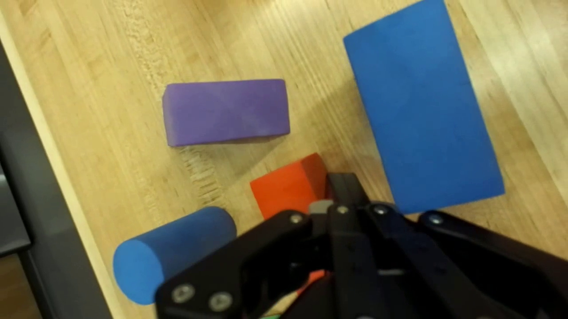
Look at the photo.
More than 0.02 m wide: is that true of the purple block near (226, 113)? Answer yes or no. yes
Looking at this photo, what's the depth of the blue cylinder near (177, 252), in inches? about 7.4 in
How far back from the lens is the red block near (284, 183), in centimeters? about 18.5 cm
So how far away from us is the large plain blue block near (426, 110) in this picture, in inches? about 4.9 in
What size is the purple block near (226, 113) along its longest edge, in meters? about 0.078 m
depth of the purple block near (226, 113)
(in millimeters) about 201 mm
